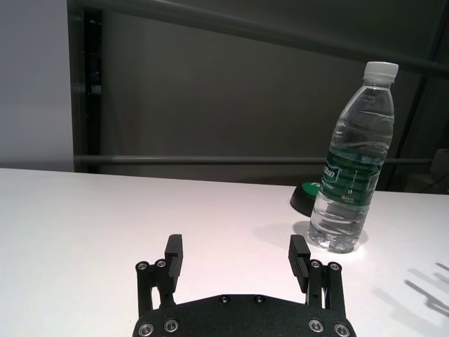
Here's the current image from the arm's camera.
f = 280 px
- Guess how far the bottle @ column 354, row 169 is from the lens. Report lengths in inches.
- Looks like 11.4 in.
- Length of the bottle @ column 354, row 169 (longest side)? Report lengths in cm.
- Somewhere around 20.9 cm.
